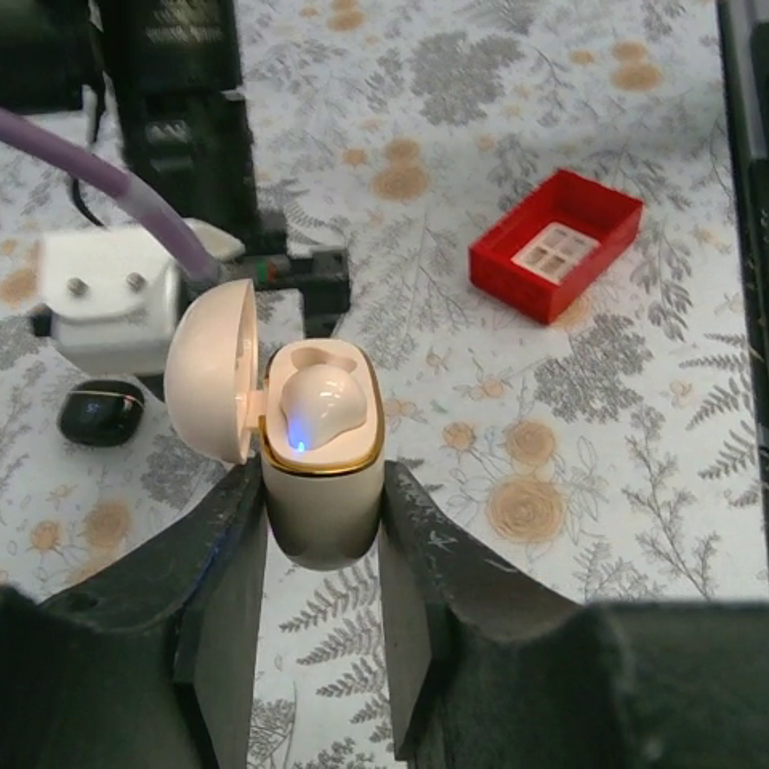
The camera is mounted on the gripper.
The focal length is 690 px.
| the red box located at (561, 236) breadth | 7.2 centimetres. |
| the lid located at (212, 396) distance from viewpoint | 11.1 centimetres. |
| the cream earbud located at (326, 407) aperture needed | 1.4 centimetres. |
